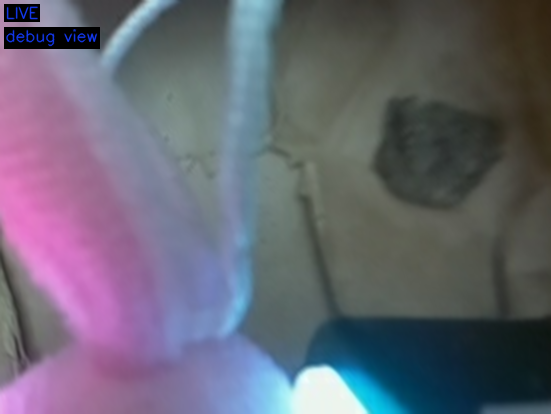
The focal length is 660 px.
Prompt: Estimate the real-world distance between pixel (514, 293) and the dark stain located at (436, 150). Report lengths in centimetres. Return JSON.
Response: {"result_cm": 5.3}

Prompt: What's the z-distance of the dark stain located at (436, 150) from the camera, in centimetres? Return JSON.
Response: {"result_cm": 21.1}

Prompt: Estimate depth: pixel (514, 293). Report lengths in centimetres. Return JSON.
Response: {"result_cm": 22.6}

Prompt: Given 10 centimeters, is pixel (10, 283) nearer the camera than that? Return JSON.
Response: {"result": false}

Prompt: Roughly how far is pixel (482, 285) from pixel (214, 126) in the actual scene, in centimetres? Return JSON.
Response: {"result_cm": 9.9}

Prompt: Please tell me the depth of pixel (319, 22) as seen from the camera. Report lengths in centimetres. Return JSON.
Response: {"result_cm": 21.8}

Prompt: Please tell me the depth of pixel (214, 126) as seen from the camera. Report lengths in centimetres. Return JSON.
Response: {"result_cm": 21.7}

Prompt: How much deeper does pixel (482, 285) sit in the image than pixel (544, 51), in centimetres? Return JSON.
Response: {"result_cm": 3.0}

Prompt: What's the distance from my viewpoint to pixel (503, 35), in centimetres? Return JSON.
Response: {"result_cm": 20.9}

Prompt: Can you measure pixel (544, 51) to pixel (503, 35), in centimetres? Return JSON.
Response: {"result_cm": 1.4}

